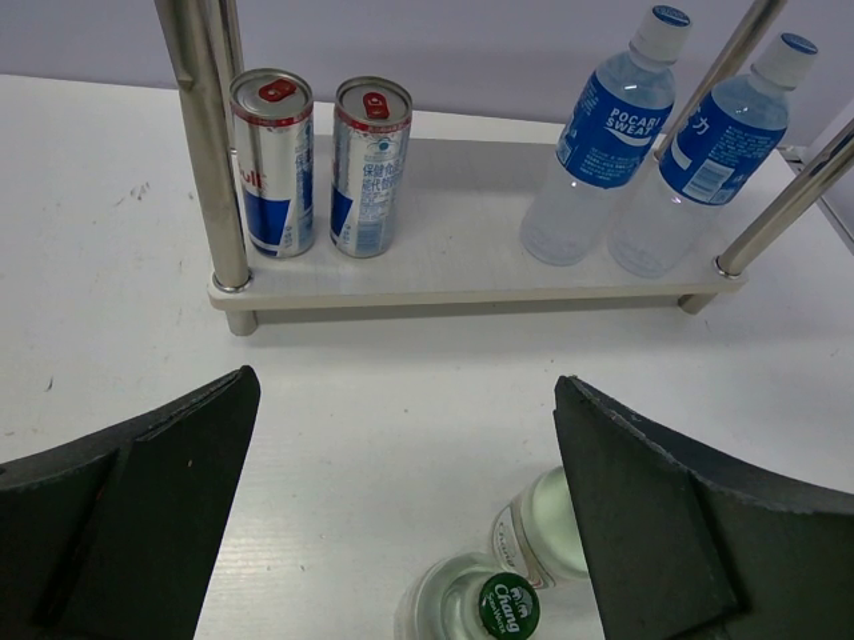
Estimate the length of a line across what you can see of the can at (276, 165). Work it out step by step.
Real span: about 13.8 cm
Edges: (269, 68), (284, 256)
Apparent span = sqrt((284 - 269)^2 + (256 - 68)^2) = 189 px
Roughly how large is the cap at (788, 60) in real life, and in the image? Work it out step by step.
Real span: about 3.0 cm
Edges: (767, 47), (806, 72)
Apparent span = sqrt((806 - 767)^2 + (72 - 47)^2) = 46 px
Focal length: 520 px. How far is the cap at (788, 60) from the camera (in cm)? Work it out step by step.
Distance from the camera = focal length * real span / apparent span = 520 * 3.0 / 46 = 33.9 cm
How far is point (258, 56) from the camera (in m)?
0.588
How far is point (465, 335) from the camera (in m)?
0.491
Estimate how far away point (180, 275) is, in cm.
47.3
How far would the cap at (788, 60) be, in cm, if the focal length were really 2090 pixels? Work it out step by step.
Distance from the camera = focal length * real span / apparent span = 2090 * 3.0 / 46 = 136.3 cm
